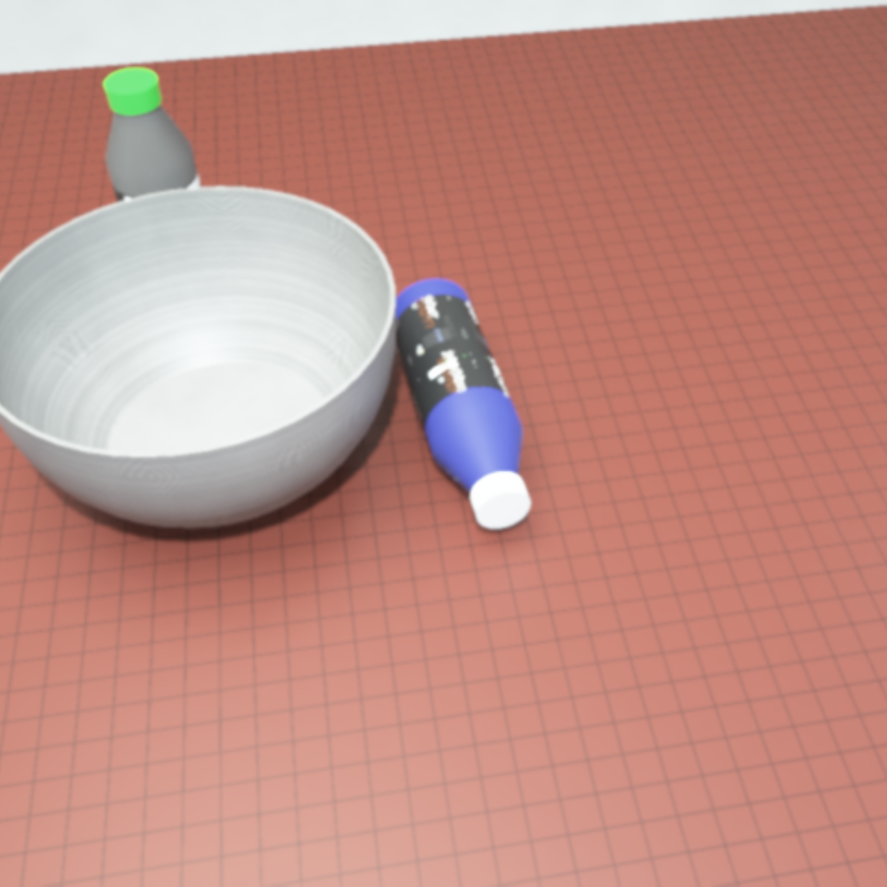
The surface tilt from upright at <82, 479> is 7°.
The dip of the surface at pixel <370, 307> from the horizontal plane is 75°.
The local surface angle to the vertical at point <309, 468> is 15°.
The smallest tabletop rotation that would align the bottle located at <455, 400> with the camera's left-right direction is 76°.
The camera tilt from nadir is 44°.
